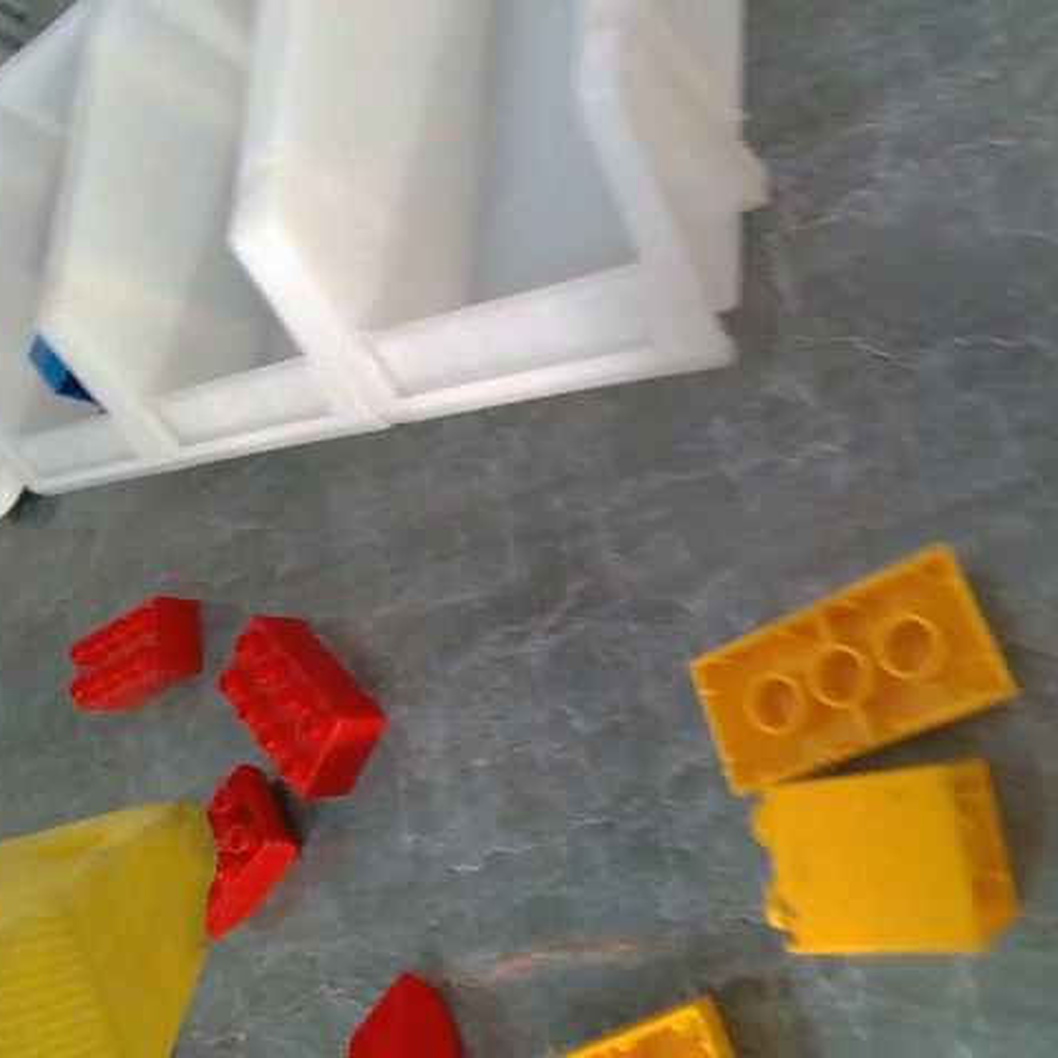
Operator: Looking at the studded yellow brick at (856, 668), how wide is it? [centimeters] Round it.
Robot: It's about 3 cm across.
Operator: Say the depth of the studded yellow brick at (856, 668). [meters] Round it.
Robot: That's 0.18 m.
